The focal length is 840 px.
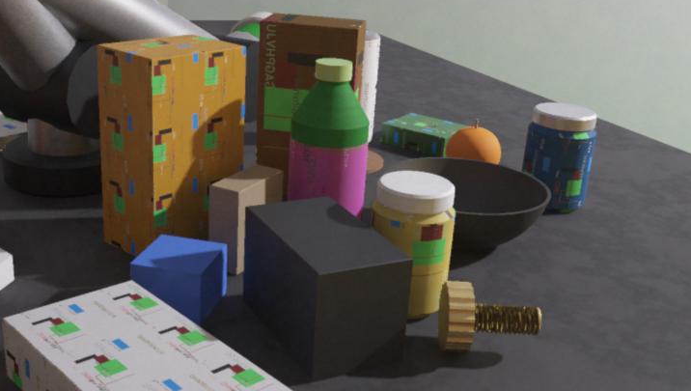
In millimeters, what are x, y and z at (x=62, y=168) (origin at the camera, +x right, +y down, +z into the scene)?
(-264, -25, 778)

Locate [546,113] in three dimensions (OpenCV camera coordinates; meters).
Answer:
(0.196, -0.080, 0.821)

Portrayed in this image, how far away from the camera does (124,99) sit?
2.104 ft

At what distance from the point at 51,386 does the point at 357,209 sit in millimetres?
321

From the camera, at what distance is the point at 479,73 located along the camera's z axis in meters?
1.48

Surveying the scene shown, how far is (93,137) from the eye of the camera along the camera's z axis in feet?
2.60

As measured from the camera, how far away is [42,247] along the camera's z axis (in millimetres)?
686

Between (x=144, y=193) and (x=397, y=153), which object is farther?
(x=397, y=153)

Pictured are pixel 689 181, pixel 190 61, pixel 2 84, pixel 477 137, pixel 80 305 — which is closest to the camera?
pixel 80 305

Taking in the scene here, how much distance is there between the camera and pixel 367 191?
34.13 inches

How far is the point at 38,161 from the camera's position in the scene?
0.78 m

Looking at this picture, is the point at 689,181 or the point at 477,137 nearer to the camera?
the point at 477,137

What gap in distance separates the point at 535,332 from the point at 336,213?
6.25 inches

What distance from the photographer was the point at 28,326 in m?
0.49

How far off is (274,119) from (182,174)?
6.72 inches

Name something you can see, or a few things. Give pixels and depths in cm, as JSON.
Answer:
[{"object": "bowl", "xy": [484, 197], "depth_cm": 81.3}, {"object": "box", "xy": [167, 134], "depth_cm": 64.0}, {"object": "block", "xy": [183, 274], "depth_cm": 57.2}]

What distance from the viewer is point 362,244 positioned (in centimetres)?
54.6

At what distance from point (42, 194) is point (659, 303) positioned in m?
0.55
